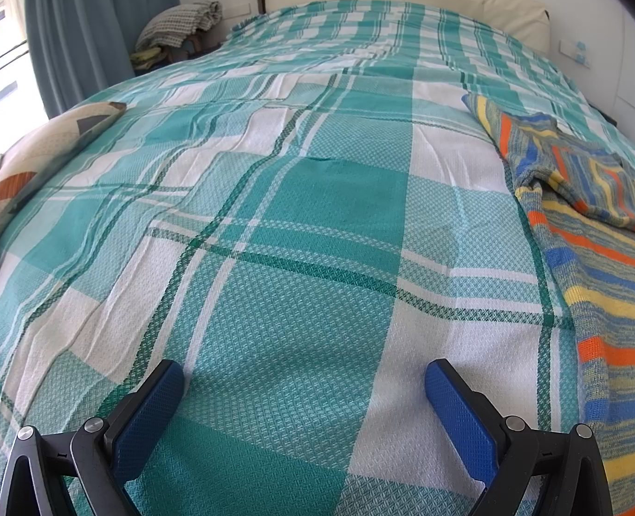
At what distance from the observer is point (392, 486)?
63 millimetres

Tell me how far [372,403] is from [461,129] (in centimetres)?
23.0

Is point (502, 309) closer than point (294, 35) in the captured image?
Yes

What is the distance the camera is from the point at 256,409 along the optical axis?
3.19 inches

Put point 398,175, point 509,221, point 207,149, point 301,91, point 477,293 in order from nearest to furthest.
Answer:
point 477,293, point 509,221, point 398,175, point 207,149, point 301,91

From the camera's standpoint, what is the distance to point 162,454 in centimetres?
6.8

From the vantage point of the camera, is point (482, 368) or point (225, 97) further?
point (225, 97)

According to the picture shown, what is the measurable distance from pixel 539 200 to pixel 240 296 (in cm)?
17.3

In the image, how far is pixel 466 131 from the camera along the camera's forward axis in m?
0.207

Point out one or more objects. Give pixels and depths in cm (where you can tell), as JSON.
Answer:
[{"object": "striped knit garment", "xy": [609, 271]}, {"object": "teal plaid bedspread", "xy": [297, 215], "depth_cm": 14.1}, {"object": "patterned cushion", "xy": [51, 135]}]

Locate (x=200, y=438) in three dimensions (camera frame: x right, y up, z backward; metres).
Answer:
(-0.038, -0.058, -0.074)

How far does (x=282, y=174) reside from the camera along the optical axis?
0.168m

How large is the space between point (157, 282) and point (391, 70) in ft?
1.319

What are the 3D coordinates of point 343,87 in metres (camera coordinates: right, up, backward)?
(0.031, 0.193, -0.283)

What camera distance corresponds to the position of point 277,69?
1.345 feet

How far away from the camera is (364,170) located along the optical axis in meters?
0.170

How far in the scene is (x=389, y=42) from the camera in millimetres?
821
